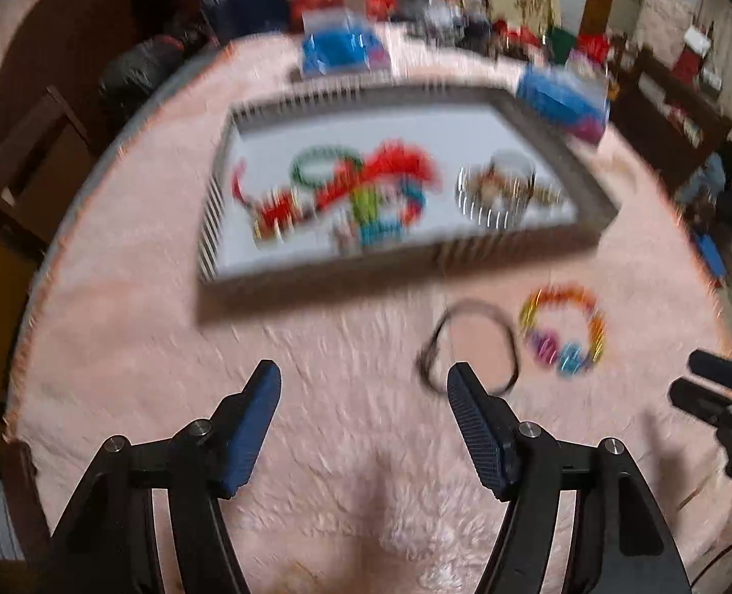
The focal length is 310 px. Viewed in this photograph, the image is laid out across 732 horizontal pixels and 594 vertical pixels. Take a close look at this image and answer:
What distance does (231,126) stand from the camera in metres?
0.27

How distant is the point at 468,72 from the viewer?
38.9cm

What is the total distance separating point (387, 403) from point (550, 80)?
1.429 ft

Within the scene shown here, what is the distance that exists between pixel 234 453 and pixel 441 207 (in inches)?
8.71

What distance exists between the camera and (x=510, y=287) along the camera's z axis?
202 mm

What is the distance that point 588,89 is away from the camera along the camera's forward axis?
0.845ft

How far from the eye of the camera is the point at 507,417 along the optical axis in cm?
8.0

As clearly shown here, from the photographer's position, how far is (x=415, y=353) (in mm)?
183

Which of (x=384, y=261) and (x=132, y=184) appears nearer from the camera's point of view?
(x=384, y=261)

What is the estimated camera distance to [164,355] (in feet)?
0.60

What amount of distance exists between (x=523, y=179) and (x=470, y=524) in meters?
0.27

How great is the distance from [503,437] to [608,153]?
0.43 m

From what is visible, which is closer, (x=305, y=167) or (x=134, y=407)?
(x=134, y=407)

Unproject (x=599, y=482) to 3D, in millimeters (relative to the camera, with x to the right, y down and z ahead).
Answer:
(60, 47, 52)

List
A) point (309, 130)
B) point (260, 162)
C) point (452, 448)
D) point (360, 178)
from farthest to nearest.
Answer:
point (309, 130)
point (260, 162)
point (360, 178)
point (452, 448)

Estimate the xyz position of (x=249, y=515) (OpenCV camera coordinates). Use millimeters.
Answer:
(-66, 125, 137)

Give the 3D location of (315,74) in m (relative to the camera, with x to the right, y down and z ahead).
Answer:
(-0.070, -0.316, 0.358)

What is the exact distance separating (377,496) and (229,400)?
0.11 metres

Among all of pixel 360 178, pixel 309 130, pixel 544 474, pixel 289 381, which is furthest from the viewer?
pixel 309 130

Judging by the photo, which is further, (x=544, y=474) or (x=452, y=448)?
(x=452, y=448)

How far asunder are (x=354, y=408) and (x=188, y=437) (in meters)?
0.11

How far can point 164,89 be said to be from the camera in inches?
17.76

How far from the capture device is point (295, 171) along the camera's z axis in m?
0.26
